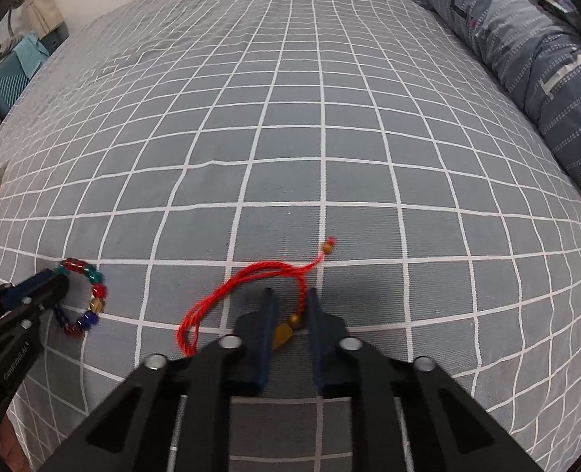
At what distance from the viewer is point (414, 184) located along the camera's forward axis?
150 mm

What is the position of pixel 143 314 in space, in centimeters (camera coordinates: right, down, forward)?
(-8.2, 4.4, 11.2)

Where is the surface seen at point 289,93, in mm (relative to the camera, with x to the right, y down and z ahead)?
(-1, -132, 198)

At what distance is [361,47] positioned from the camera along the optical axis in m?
0.26

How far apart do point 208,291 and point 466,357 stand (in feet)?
0.50

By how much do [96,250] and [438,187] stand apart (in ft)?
0.80

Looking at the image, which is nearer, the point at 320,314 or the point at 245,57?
the point at 320,314

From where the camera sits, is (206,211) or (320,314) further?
(206,211)

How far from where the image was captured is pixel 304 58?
9.42 inches

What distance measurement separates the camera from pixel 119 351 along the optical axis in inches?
4.02

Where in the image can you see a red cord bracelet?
(224, 292)

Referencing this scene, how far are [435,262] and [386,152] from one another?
0.09 meters

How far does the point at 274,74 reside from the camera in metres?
0.22

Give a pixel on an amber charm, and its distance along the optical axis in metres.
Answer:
[283, 335], 0.106 metres

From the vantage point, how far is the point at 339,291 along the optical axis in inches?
4.74

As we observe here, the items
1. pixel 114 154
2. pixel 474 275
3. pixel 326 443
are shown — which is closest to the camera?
pixel 326 443

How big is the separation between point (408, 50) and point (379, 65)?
0.12m

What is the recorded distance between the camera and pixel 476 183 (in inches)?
5.98

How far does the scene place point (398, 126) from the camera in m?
0.18

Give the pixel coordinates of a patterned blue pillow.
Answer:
(543,71)
